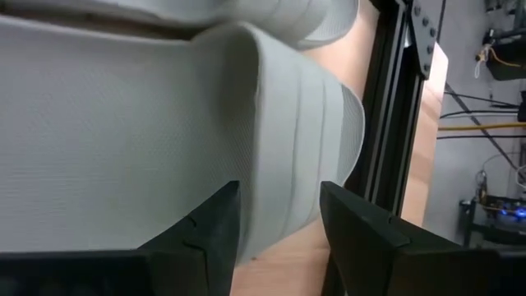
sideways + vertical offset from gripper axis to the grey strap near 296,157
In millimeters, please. right: 6; up: 7
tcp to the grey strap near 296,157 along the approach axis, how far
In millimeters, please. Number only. 19
